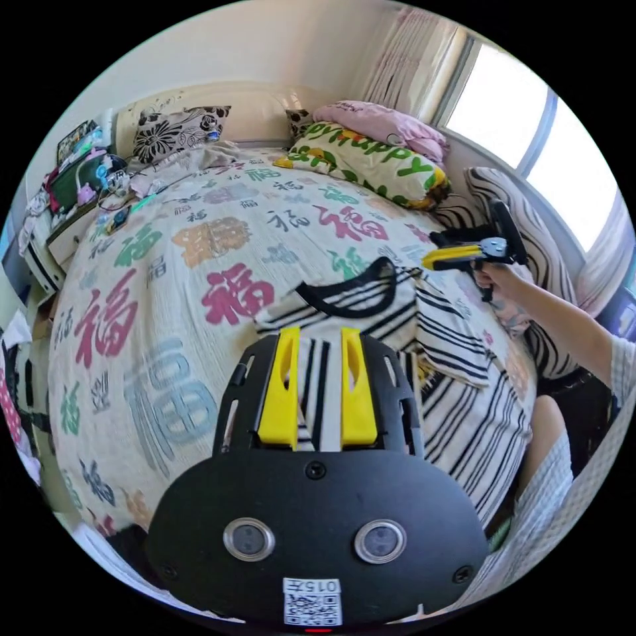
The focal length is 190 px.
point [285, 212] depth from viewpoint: 48 centimeters
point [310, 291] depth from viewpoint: 34 centimeters
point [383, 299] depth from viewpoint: 37 centimeters
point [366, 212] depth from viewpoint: 60 centimeters
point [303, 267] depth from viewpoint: 37 centimeters
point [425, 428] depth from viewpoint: 26 centimeters
